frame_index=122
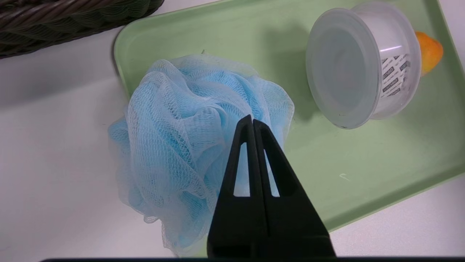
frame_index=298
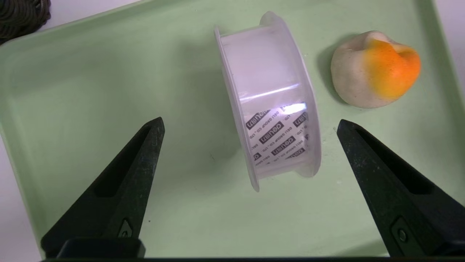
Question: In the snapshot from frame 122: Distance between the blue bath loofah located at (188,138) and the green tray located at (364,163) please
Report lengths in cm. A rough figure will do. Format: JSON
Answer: {"answer_cm": 22}

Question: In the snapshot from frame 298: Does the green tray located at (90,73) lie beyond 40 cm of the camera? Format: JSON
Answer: {"answer": false}

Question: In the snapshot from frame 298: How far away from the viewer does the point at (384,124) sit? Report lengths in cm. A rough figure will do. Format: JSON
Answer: {"answer_cm": 21}

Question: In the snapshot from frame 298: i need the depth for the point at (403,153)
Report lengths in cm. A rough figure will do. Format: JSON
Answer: {"answer_cm": 21}

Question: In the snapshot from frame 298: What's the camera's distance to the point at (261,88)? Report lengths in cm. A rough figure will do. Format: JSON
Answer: {"answer_cm": 11}

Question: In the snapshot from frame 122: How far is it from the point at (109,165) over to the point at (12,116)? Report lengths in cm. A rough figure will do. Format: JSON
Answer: {"answer_cm": 10}

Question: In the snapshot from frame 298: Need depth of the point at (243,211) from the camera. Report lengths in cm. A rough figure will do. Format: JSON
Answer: {"answer_cm": 21}

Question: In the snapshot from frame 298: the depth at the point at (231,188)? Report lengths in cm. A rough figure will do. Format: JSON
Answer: {"answer_cm": 21}

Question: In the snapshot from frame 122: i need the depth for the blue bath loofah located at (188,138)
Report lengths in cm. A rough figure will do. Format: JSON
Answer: {"answer_cm": 14}

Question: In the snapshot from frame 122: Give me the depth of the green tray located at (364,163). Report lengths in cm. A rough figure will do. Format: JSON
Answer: {"answer_cm": 27}

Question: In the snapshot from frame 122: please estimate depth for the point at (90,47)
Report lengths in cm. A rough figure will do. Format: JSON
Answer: {"answer_cm": 24}

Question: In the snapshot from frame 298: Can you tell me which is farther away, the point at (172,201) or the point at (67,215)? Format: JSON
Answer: {"answer": "point at (172,201)"}

